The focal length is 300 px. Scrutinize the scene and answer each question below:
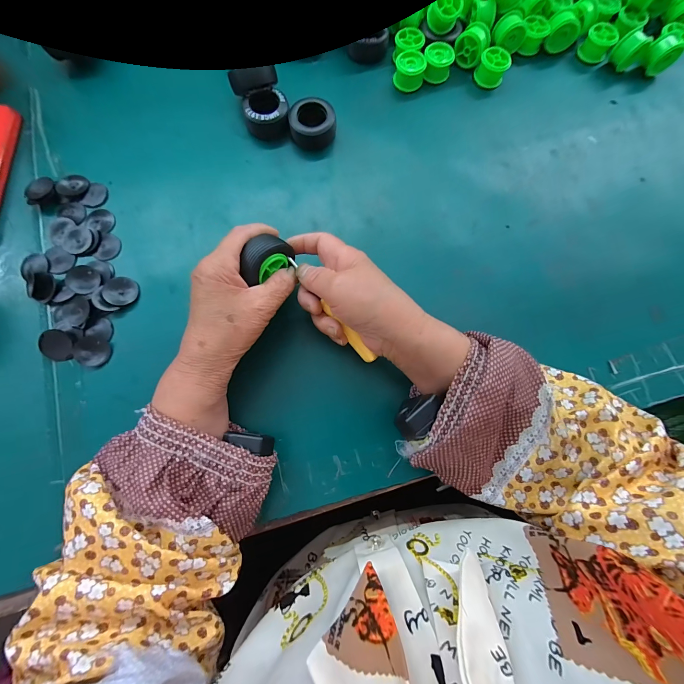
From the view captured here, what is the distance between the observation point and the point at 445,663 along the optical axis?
14.8cm

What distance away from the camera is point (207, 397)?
21.9cm

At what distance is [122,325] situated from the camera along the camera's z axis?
28.2 centimetres

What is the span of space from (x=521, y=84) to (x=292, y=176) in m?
0.305

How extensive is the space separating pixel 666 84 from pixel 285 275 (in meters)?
0.532

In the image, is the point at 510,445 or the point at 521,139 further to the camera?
the point at 521,139

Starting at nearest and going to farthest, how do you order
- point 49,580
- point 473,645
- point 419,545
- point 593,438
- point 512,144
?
point 473,645 < point 49,580 < point 593,438 < point 419,545 < point 512,144

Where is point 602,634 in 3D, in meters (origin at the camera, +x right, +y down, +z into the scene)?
(0.127, 0.143, 0.147)

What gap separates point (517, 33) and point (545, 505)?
492 mm

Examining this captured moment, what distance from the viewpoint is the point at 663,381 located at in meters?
0.279

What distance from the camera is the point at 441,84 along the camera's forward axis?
1.175ft

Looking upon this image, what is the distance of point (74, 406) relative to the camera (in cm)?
26.2

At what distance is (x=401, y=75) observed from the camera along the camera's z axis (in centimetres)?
34.6

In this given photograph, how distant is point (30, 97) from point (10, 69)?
1.87 inches

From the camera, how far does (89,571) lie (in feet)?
0.575

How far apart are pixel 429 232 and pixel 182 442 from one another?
0.289 meters

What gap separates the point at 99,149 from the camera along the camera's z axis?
1.087 feet

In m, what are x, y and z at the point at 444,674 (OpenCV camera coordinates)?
(0.049, 0.159, 0.145)

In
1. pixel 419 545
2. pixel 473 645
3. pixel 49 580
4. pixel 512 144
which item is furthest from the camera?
pixel 512 144

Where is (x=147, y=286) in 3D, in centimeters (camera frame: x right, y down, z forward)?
(-18.8, -5.3, 29.1)

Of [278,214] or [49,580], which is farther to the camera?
[278,214]

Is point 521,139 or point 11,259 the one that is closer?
point 11,259

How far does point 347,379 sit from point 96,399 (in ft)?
0.726
